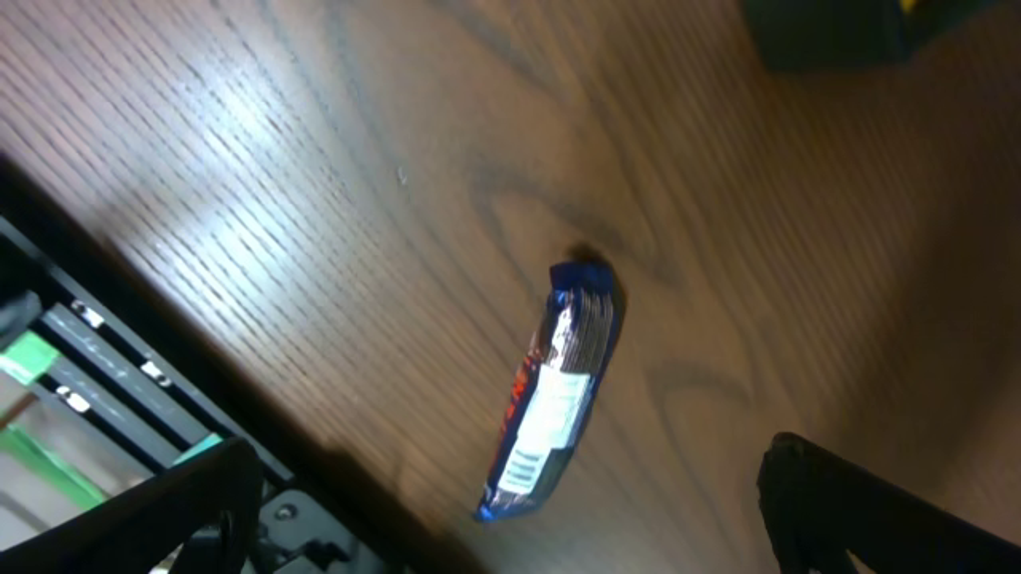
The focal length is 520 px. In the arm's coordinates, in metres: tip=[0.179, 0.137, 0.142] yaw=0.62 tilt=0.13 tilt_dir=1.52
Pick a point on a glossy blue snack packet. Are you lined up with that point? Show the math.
Glossy blue snack packet: pixel (562, 369)
Going straight down, the gripper lands at: (480, 252)
Offset right in the image: about 0.037 m
Offset up in the image: about -0.047 m
Image right, in the arm's axes = (cos(yaw), sin(yaw)) = (cos(0.62), sin(0.62)) = (0.814, 0.581)
Image up, in the arm's axes = (-sin(yaw), cos(yaw)) = (-0.581, 0.814)
Move = offset right * image right + offset up * image up = 0.037 * (0.814, 0.581) + (-0.047) * (-0.581, 0.814) = (0.057, -0.017) m
Target = tip + move = (0.179, 0.137) + (0.057, -0.017) = (0.236, 0.120) m
Distance to move = sqrt(0.057^2 + (-0.017)^2) = 0.059 m
Lined up (within 0.02 m)? 0.059 >= 0.02, so no
